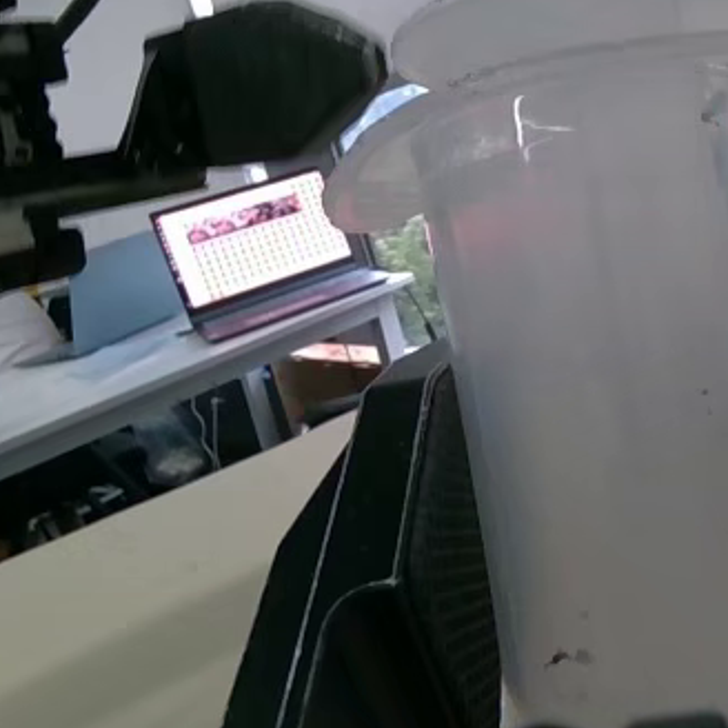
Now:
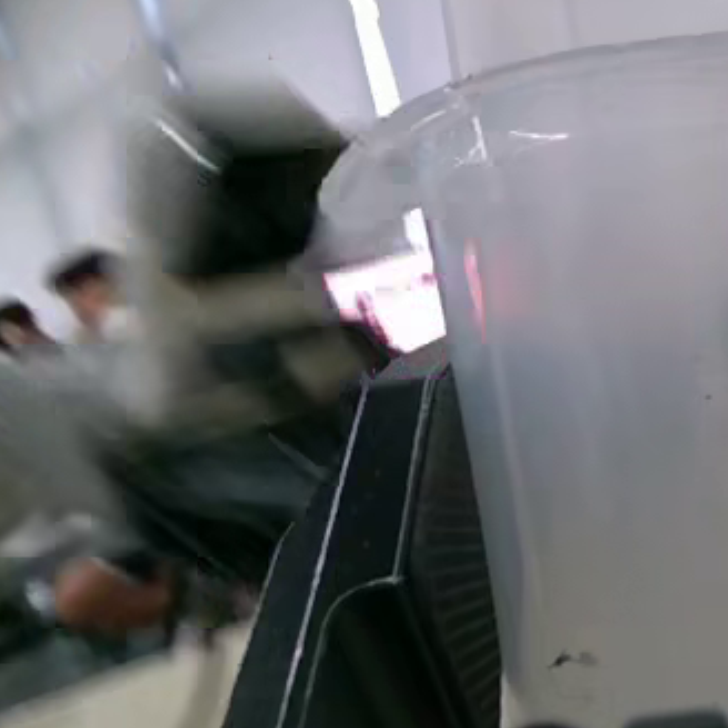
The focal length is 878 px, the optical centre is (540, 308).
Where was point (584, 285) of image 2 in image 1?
moved
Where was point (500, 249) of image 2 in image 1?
moved
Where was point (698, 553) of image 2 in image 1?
moved
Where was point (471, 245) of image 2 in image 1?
moved
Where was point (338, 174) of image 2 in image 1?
moved
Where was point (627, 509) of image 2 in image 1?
moved
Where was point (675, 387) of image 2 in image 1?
moved
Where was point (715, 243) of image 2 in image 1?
moved
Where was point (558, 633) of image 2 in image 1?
moved
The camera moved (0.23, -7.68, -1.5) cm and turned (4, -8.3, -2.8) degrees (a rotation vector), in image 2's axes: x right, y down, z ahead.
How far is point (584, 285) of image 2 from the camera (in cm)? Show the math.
In image 1: it moved, so can't triangulate
Estimated depth ~ 7.7 cm
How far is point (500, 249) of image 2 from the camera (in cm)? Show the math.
In image 1: it moved, so can't triangulate
Estimated depth ~ 7.7 cm
